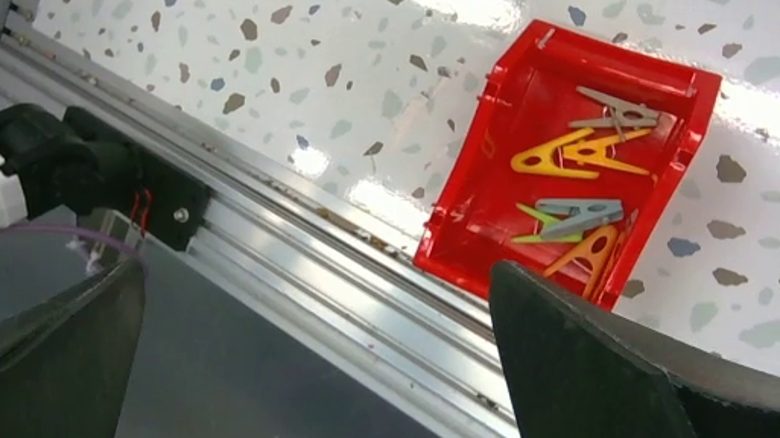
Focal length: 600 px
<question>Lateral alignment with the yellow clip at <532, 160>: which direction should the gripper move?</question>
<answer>Right</answer>
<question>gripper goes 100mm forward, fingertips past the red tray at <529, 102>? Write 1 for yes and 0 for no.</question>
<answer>0</answer>
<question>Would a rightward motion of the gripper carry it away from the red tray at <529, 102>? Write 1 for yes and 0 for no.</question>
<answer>0</answer>
